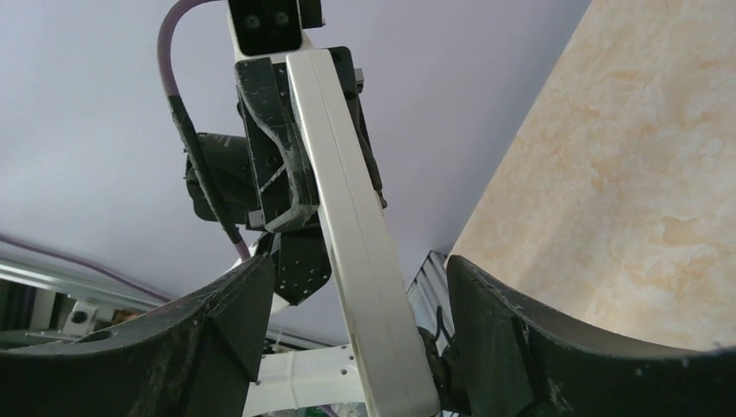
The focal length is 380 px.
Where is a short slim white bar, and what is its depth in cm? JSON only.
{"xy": [399, 390], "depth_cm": 10.8}
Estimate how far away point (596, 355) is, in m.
0.056
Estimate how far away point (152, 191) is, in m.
0.643
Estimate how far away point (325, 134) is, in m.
0.143
